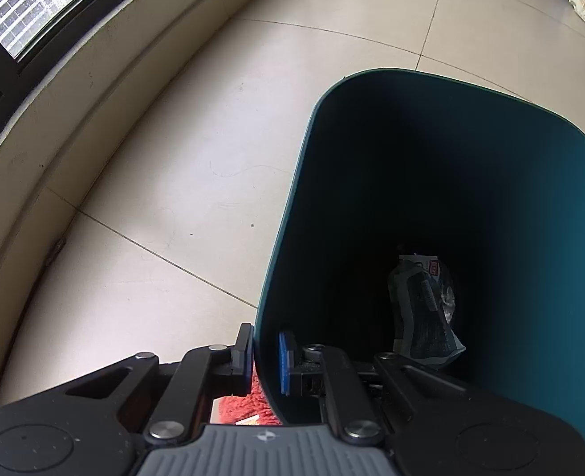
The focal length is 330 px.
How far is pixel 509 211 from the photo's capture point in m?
0.241

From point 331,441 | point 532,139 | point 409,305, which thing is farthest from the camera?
point 409,305

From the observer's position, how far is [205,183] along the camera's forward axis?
1.563 ft

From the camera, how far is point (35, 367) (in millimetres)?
389

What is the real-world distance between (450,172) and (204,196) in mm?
343

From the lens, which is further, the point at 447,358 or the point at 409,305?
the point at 409,305

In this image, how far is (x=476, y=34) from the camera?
58.2 centimetres

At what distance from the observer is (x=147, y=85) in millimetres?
533

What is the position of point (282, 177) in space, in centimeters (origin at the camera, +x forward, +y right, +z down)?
(46.7, -1.3, -8.6)

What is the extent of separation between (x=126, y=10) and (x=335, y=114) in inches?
19.71

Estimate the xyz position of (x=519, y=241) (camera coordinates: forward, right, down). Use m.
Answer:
(0.240, 0.201, 0.001)

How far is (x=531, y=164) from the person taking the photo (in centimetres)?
19.0

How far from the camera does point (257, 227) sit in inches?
17.41

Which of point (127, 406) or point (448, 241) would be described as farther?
point (448, 241)

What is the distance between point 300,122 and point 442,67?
32.3cm

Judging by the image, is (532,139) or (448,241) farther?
(448,241)

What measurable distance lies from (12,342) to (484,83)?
39.71 inches

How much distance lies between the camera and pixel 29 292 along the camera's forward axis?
43.0cm

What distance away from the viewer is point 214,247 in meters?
0.437

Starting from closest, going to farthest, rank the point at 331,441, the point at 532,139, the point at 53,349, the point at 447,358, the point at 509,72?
the point at 331,441 → the point at 532,139 → the point at 447,358 → the point at 53,349 → the point at 509,72

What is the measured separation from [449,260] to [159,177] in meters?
0.435

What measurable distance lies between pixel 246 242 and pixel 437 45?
0.574 metres

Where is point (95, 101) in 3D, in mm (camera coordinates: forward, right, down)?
(443, -322, -231)
